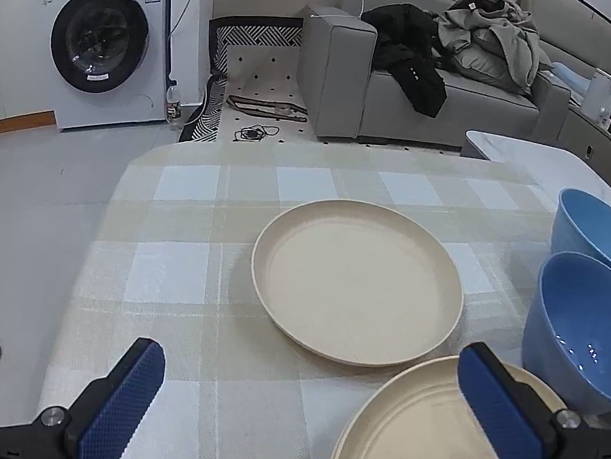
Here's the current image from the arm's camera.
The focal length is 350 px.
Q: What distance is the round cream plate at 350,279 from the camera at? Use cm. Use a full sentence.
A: In this image, the depth of the round cream plate at 350,279 is roughly 36.0 cm.
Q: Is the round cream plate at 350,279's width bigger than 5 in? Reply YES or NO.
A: YES.
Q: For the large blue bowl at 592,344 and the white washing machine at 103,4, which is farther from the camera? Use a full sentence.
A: Between the large blue bowl at 592,344 and the white washing machine at 103,4, the object deeper in the scene is the white washing machine.
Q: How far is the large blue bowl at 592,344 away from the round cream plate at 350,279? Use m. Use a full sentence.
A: Between the large blue bowl at 592,344 and the round cream plate at 350,279, the distance is 0.283 m.
